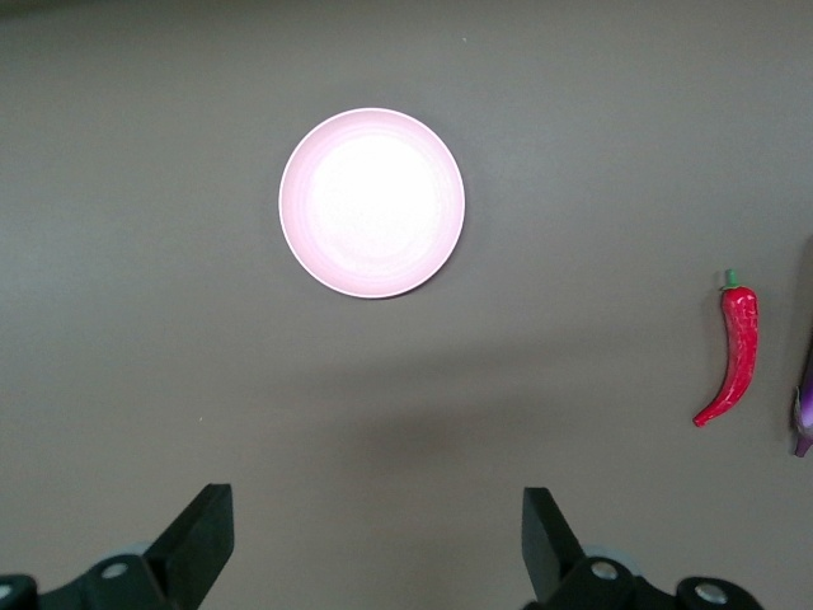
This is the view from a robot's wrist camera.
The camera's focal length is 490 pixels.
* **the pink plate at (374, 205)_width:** 20 cm
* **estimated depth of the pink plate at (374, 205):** 53 cm
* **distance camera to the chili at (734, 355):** 53 cm
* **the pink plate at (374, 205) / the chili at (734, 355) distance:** 42 cm
